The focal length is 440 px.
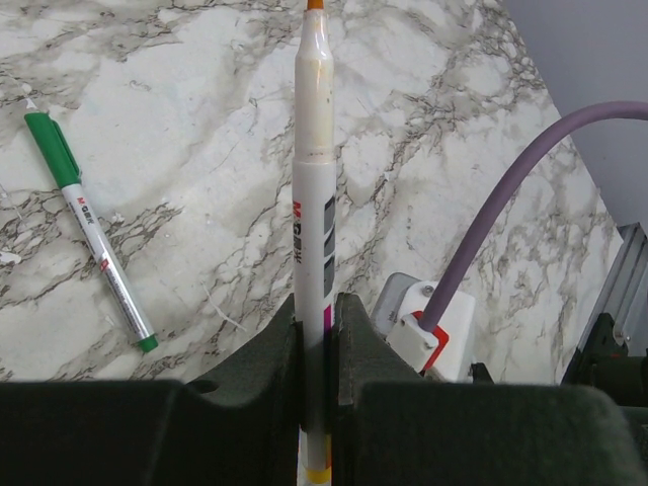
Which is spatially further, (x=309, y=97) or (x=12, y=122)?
(x=12, y=122)

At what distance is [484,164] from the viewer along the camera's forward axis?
0.483 meters

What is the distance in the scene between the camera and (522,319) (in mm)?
464

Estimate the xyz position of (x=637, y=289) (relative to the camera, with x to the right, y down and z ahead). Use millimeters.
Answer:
(468, 69, 628)

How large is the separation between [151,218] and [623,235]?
2.314 ft

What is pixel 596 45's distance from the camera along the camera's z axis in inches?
22.75

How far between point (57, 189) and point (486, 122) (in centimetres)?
43.9

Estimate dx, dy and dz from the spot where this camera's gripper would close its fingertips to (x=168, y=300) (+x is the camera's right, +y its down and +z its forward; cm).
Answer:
(-9.3, 1.4, 11.7)

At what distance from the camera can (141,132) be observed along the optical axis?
10.97 inches

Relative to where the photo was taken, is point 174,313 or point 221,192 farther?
point 221,192

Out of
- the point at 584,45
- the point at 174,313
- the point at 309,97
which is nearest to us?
the point at 309,97

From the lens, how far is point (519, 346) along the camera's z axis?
45.1 cm

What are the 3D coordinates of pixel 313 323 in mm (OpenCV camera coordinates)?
(-2, 20, 107)

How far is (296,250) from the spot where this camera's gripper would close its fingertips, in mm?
50

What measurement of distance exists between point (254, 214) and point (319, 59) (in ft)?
0.752

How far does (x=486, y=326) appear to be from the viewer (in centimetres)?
42.7

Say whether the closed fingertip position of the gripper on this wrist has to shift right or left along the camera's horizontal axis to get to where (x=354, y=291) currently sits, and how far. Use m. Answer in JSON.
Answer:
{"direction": "right", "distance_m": 0.025}

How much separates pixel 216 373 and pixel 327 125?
2.14 inches

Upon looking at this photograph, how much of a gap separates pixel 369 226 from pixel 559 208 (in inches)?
13.09

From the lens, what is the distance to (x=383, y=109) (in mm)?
408

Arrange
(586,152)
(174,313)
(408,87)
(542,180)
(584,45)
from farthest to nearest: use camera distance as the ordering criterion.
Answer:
(586,152) > (584,45) > (542,180) > (408,87) > (174,313)

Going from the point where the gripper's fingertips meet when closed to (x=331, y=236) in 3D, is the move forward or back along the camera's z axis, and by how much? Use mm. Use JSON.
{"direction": "back", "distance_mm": 47}

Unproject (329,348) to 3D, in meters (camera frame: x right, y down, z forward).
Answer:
(0.001, 0.027, 0.110)

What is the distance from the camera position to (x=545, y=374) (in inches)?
18.42

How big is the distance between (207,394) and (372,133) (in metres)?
0.351

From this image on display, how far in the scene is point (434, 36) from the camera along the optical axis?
18.95 inches

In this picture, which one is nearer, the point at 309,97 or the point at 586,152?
the point at 309,97
